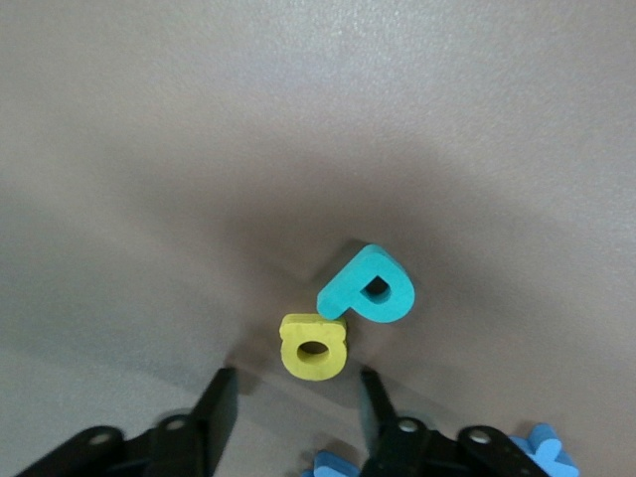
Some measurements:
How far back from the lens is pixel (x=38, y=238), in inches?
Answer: 5.3 in
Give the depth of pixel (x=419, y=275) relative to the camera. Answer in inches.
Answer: 5.2 in
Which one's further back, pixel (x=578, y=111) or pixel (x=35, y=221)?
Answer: pixel (x=35, y=221)
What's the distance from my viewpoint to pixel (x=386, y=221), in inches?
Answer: 5.0 in
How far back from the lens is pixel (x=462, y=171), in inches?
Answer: 4.7 in
